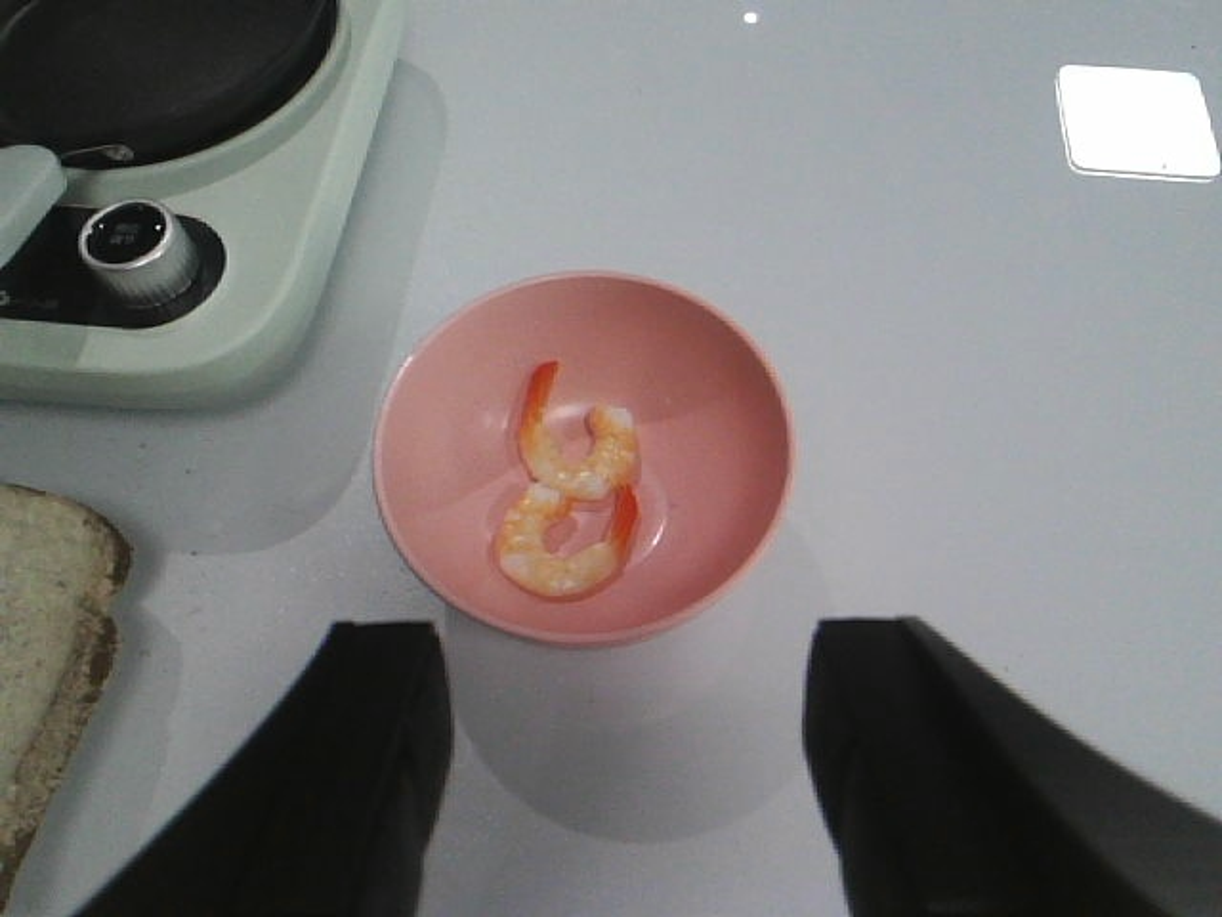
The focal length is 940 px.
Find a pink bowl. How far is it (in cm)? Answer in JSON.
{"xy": [638, 344], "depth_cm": 34.8}
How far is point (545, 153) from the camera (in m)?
0.45
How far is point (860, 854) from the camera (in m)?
0.10
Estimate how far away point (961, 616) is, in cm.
33.4
